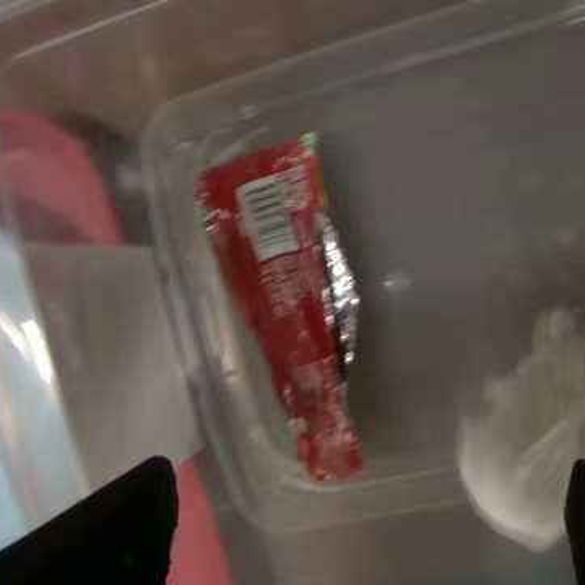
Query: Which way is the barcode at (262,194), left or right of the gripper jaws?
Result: left
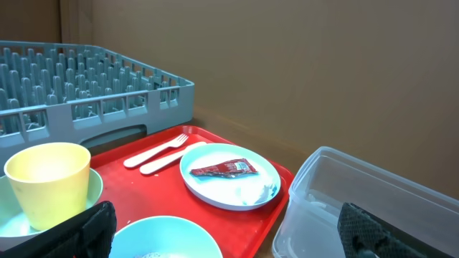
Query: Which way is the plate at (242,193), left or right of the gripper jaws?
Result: right
